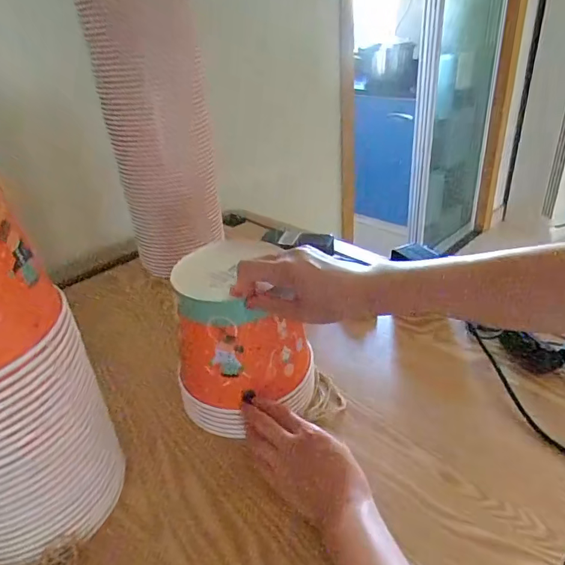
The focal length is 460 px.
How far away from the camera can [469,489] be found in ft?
1.450

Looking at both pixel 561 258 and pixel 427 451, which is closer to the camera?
pixel 561 258

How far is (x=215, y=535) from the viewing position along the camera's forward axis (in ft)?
1.353

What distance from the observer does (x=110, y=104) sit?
797 mm

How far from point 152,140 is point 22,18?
1.122ft

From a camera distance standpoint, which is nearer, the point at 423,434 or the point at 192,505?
the point at 192,505

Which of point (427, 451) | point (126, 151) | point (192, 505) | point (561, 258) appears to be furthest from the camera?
point (126, 151)

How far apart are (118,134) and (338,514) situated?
731 mm

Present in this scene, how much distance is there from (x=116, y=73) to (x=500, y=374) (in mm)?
735

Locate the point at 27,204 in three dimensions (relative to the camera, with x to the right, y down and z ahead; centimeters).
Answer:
(-60.0, -18.4, 107.9)

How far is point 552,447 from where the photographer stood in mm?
470

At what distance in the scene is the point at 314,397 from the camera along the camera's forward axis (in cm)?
55.4

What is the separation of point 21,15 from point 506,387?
3.415 ft

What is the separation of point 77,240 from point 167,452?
0.815m

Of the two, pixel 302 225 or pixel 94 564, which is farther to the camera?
pixel 302 225

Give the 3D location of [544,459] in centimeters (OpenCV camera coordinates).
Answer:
(26.2, 17.7, 46.0)

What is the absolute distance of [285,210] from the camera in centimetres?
112.4

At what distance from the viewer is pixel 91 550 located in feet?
1.304

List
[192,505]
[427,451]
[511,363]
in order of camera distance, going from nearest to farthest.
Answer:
[192,505]
[427,451]
[511,363]

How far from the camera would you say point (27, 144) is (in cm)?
99.3

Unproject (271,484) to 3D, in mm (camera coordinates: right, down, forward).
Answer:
(-10, 187, 424)

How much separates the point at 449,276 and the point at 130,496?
0.365 meters

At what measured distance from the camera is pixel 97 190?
1077 mm
